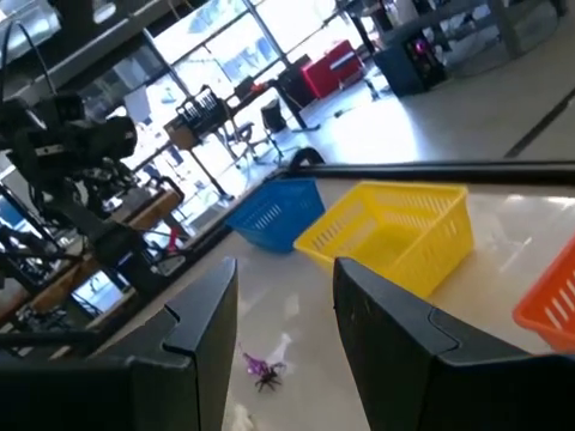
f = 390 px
The along-axis distance from the fingertips to the yellow basket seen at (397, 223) works out to 294 millimetres.
The sideways correction needed to align the end effector with the yellow basket is 140 millimetres to the right.
